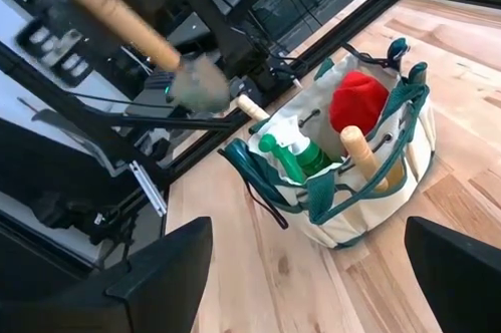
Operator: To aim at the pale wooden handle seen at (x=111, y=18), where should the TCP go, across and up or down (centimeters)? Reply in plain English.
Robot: Needs 13.7 cm to the left and 7.9 cm up to point at the pale wooden handle seen at (x=111, y=18).
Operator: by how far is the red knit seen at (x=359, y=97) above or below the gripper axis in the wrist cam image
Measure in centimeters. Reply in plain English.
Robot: Offset is 1.5 cm up.
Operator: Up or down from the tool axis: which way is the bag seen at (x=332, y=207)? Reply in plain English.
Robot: In gripper coordinates, pointing straight at the bag seen at (x=332, y=207) requires the gripper to move down.
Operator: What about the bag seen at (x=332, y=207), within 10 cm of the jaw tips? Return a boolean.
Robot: false
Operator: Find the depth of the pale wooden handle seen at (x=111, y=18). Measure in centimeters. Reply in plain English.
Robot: Estimated at 23.4 cm.
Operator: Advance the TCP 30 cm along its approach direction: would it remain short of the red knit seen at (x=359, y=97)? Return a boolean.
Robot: false
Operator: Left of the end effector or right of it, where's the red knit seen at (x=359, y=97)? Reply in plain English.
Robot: Easy: right.
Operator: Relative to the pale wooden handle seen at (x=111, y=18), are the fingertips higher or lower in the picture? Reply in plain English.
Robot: The fingertips are lower in the picture.
